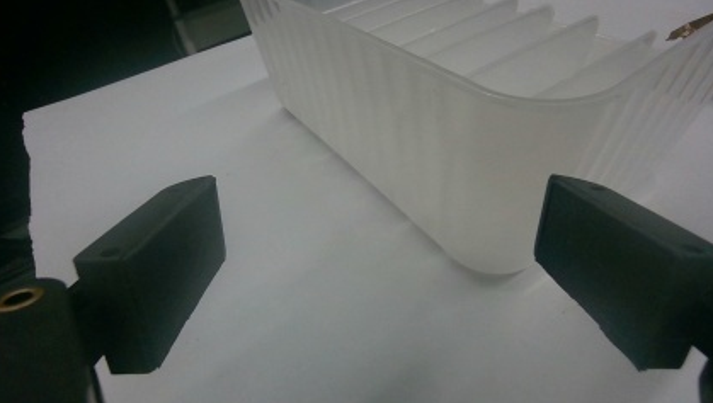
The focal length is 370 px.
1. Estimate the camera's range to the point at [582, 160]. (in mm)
approximately 96 millimeters
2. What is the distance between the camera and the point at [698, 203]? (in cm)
approximately 18.5 centimeters
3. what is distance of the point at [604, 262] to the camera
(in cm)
approximately 7.7 centimeters
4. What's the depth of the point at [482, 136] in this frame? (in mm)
approximately 110 millimeters
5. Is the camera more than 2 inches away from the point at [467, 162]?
yes
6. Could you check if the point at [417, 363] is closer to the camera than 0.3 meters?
yes
